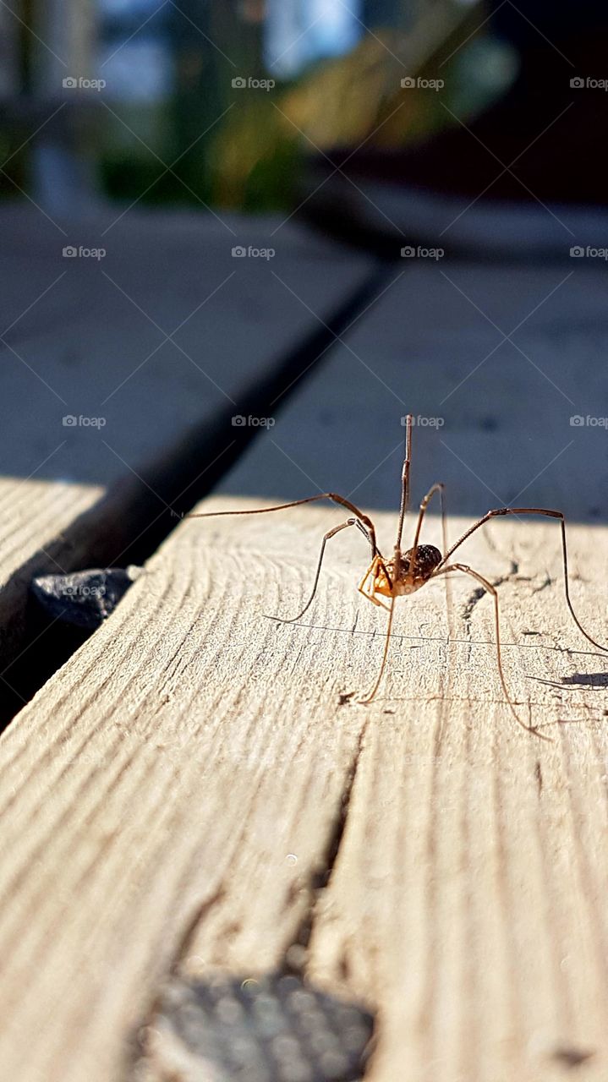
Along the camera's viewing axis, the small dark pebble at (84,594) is 16.9 centimeters out.
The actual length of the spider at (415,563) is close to 4.7 centimeters.
